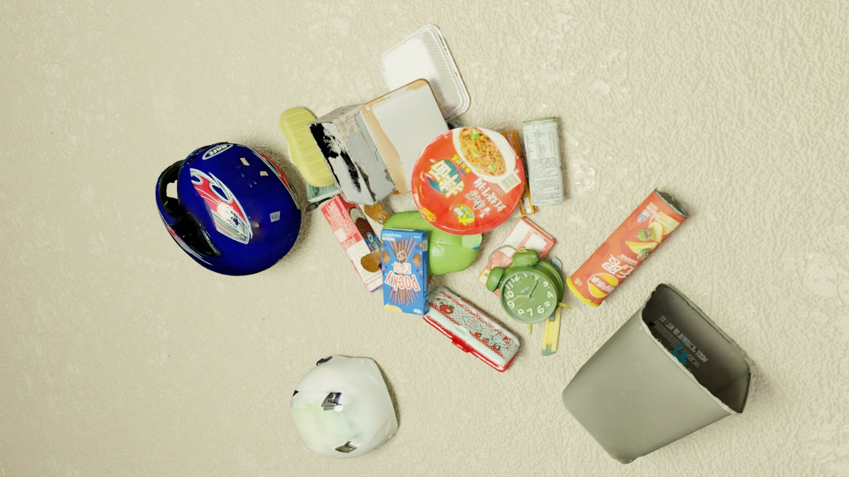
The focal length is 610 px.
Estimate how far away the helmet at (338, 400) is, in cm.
132.2
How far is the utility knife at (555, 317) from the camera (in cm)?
111.5
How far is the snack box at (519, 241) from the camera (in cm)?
111.9
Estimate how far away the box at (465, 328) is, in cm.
115.7
